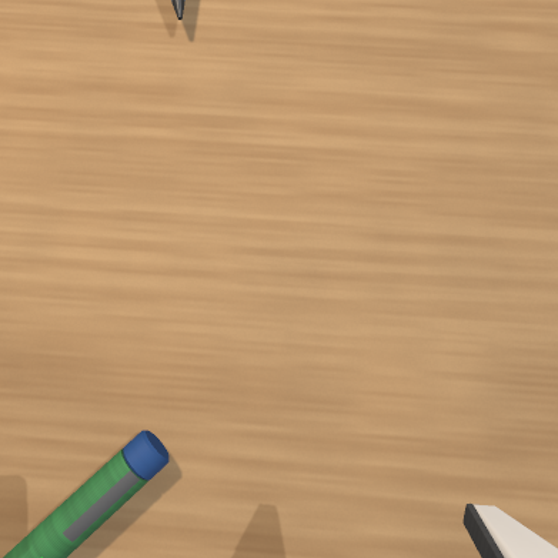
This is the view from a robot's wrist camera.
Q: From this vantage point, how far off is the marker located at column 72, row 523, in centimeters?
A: 15.0 cm.
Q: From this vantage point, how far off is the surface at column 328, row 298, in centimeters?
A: 17.7 cm.
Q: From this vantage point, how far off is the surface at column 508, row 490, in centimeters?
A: 16.3 cm.
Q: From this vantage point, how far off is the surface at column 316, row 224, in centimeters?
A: 18.3 cm.
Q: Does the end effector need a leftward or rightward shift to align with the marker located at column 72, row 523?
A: Left.
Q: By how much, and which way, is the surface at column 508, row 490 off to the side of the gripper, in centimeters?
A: Right: 10.2 cm.
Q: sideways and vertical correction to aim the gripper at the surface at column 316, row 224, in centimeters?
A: Right: 3.8 cm / up: 3.3 cm.
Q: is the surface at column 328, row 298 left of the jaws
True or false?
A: False.
